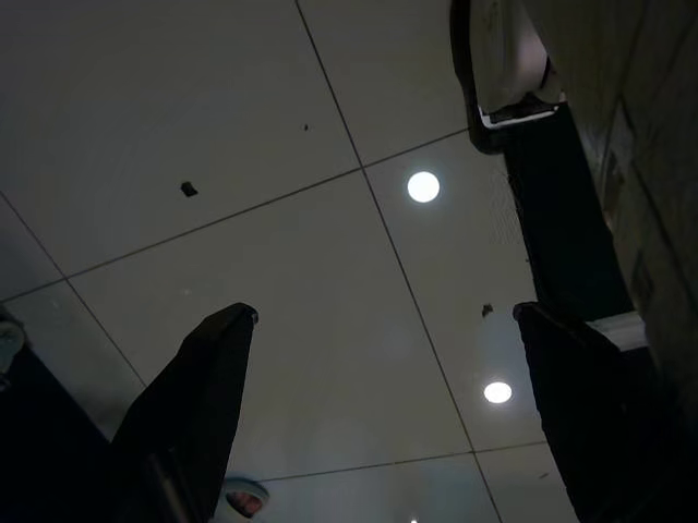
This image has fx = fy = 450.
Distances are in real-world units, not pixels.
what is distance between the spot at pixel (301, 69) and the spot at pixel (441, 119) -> Approximately 19.3 centimetres
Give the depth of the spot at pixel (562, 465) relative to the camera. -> Approximately 9.0 centimetres
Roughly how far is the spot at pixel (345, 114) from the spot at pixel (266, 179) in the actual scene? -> Approximately 14.9 centimetres
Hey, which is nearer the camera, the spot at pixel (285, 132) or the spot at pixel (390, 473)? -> The spot at pixel (285, 132)
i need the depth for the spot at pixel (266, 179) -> Approximately 65.6 centimetres
